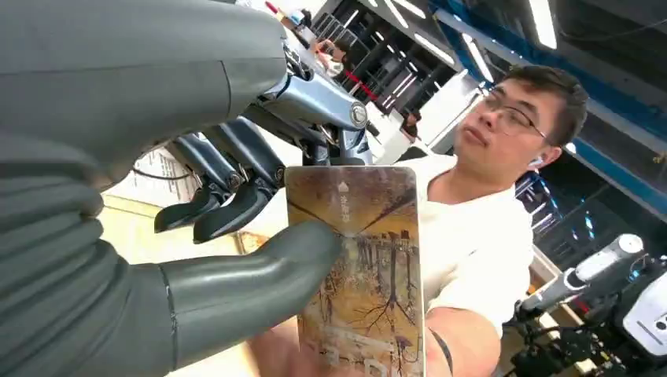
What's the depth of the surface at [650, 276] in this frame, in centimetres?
The distance between the lens and the surface at [650, 276] is 135.7 cm.
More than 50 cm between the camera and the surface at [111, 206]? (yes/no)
no
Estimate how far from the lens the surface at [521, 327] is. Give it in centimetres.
In camera coordinates, the surface at [521, 327] has a depth of 169.3 cm.
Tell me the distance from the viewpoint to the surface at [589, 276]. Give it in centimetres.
The camera sees the surface at [589, 276] at a depth of 150.4 cm.
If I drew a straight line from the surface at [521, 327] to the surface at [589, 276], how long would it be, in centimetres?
The distance separating the surface at [521, 327] and the surface at [589, 276] is roughly 41.7 cm.
